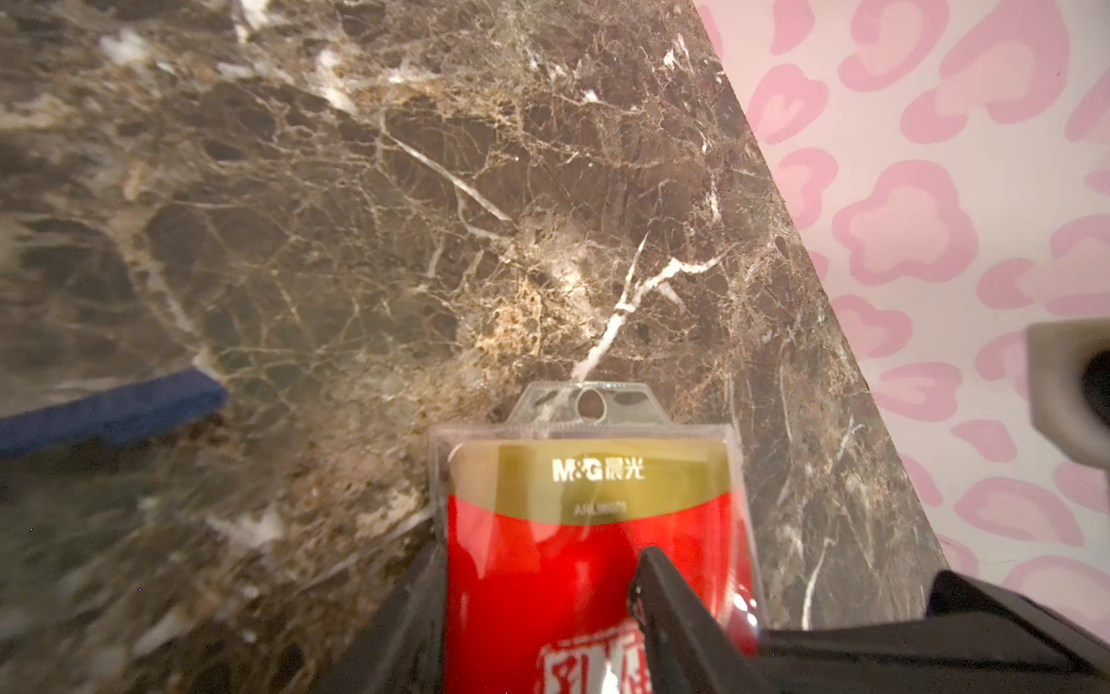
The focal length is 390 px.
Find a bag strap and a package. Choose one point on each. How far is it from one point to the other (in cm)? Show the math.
Bag strap: at (114, 411), depth ≈ 7.3 cm
Package: at (577, 528), depth ≈ 9.3 cm
Difference across the image ≈ 9.4 cm
Depth difference = 9.3 - 7.3 = 2.0 cm
Total distance = √(difference across the image² + depth difference²) = √(9.4² + 2.0²) = 9.6 cm
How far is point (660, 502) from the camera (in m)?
0.099
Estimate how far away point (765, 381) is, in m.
0.215
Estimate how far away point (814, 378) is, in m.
0.251
